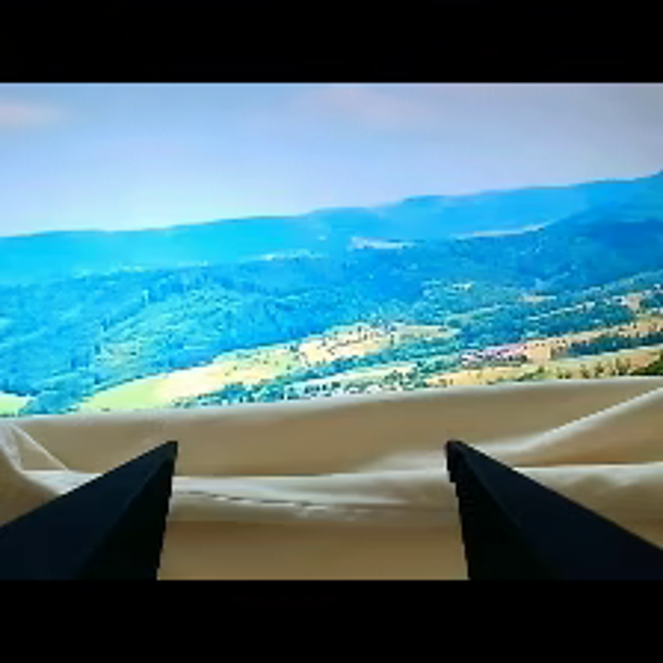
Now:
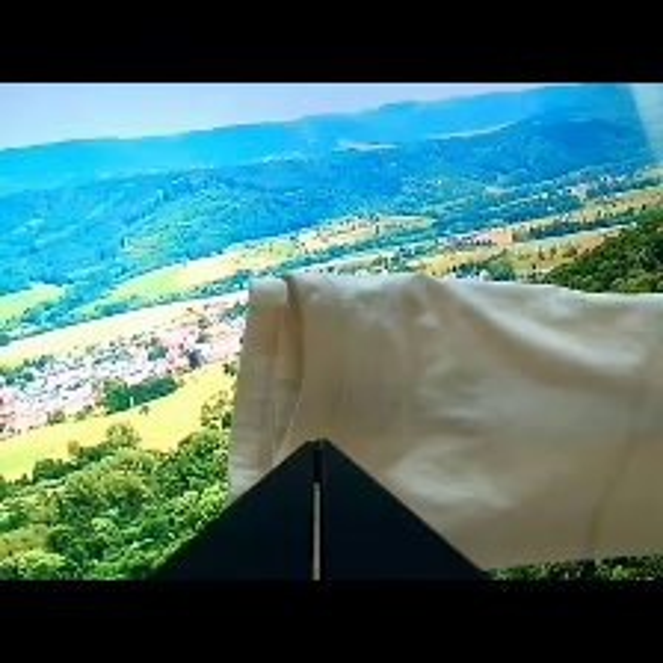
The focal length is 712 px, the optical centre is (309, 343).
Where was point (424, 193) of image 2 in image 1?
[449, 300]
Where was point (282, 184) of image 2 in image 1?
[285, 286]
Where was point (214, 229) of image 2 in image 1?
[204, 335]
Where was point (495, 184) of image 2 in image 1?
[533, 292]
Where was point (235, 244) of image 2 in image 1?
[226, 353]
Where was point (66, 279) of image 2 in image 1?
[30, 389]
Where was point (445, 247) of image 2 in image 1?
[470, 362]
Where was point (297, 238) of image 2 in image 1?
[298, 348]
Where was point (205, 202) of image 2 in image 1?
[196, 305]
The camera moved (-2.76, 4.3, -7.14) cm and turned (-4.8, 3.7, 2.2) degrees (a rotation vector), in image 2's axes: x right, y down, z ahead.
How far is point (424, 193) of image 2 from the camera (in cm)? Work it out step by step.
In image 1: (449, 300)
Lens distortion: small
Corrected for the turn = (449, 300) rotated by (4.8, -3.7, -2.2) degrees = (400, 236)
Shift in y = 236 − 193 = 43 px
Pixels from centre = 236 − 343 = -107 px
Depth = (focal length × move down − pixels from centre × move ahead) / shift = (712 × 4.3 − (-107) × (-7.14)) / 43 = (3061.6 − 763.98) / 43 = 2297.62 / 43 = 53.4 cm
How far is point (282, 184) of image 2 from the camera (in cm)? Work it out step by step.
In image 1: (285, 286)
Lens distortion: small
Corrected for the turn = (285, 286) rotated by (4.8, -3.7, -2.2) degrees = (235, 227)
Shift in x = 235 − 282 = -47 px
Pixels from centre = 235 − 309 = -74 px
Depth = (focal length × move right − pixels from centre × move ahead) / shift = (712 × (-2.76) − (-74) × (-7.14)) / (-47) = (-1965.12 − 528.36) / (-47) = -2493.48 / (-47) = 53.1 cm
